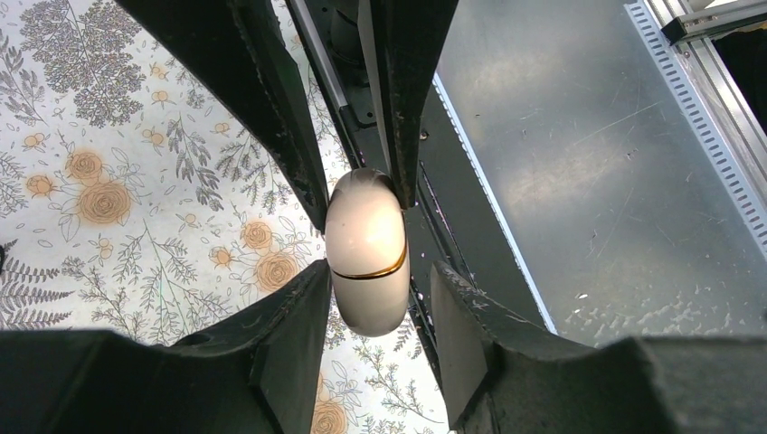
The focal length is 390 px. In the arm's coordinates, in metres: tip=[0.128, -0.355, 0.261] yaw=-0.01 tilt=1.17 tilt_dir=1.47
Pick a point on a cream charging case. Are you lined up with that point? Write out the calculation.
Cream charging case: pixel (366, 245)
Where the gripper would land, going straight down: (379, 269)
Gap right in the image ≈ -0.012 m
Gap up in the image ≈ -0.001 m
Image right, in the arm's axes = (cos(yaw), sin(yaw)) = (cos(-0.01), sin(-0.01)) = (1.000, -0.010)
Image up, in the arm's axes = (-sin(yaw), cos(yaw)) = (0.010, 1.000)
Move = gap right * image right + gap up * image up = -0.012 * (1.000, -0.010) + (-0.001) * (0.010, 1.000) = (-0.012, -0.001) m
New position = tip + move = (0.128, -0.355) + (-0.012, -0.001) = (0.116, -0.356) m
Distance to move = sqrt((-0.012)^2 + (-0.001)^2) = 0.012 m
Lined up (within 0.02 m)? 0.012 < 0.02, so yes
